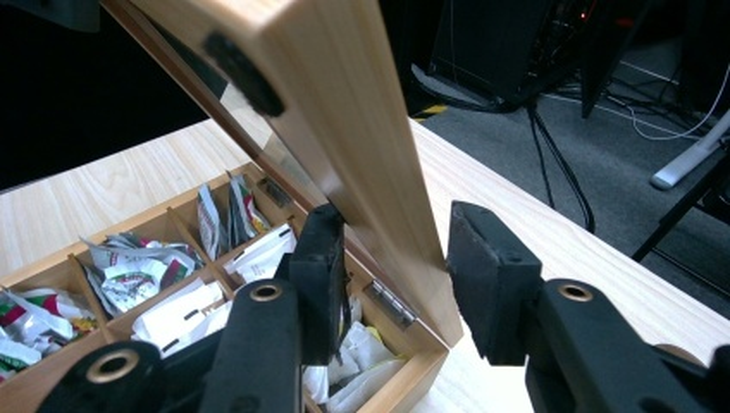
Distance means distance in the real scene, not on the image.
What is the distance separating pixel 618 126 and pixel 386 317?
1863mm

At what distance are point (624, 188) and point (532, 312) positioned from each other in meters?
1.61

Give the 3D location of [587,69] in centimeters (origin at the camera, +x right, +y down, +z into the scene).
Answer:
(97.8, -59.7, 162.4)

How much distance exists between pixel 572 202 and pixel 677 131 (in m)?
0.80

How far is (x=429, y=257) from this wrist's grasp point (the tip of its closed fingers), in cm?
1.9

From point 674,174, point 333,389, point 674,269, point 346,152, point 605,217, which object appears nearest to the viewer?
point 346,152

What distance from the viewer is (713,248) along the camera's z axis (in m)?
1.20

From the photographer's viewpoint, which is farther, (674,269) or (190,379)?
(674,269)

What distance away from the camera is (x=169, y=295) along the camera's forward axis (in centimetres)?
24.5

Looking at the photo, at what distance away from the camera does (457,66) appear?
168.9cm

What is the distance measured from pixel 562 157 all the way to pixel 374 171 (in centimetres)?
163.1

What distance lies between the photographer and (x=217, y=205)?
1.025 feet

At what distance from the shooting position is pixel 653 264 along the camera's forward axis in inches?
45.26

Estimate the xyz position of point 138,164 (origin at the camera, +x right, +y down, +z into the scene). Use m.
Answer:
(-0.265, -0.049, 0.437)

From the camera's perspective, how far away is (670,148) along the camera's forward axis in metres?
1.56

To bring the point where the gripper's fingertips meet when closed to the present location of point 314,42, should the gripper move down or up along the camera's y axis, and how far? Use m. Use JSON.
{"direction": "up", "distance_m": 0.025}

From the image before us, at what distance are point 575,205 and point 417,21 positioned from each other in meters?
0.94

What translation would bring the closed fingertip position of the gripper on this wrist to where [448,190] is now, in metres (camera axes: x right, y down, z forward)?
(0.088, -0.025, 0.318)

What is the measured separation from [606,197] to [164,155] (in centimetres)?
143.4

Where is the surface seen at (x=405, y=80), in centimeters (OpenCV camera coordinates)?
(17.6, -53.9, 159.8)

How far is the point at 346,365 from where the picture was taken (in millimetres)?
222

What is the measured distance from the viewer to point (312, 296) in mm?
73

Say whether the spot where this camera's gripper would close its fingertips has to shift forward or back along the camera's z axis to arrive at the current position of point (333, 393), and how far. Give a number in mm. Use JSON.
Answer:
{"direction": "forward", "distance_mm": 104}

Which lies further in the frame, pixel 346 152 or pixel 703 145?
pixel 703 145

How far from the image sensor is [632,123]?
168.1 cm

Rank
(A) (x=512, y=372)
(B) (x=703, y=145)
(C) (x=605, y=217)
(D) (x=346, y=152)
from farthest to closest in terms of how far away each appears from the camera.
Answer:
(B) (x=703, y=145), (C) (x=605, y=217), (A) (x=512, y=372), (D) (x=346, y=152)

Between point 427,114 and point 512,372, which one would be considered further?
point 427,114
